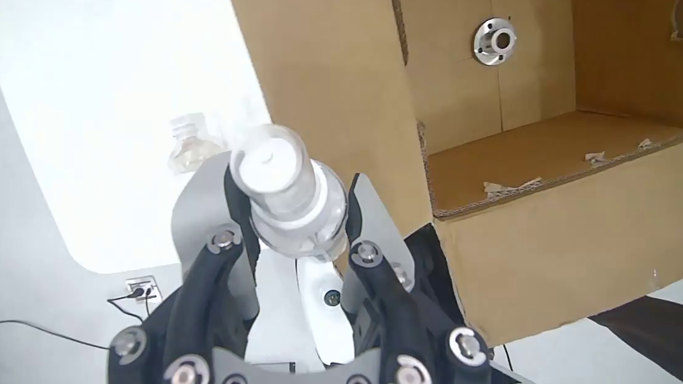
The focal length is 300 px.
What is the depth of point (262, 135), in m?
0.092
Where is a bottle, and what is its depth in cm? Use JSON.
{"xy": [194, 146], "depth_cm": 36.2}
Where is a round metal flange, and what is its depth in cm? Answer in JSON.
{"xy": [495, 37], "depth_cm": 34.4}
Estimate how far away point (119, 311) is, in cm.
117.7
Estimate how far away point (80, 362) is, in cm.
125.3
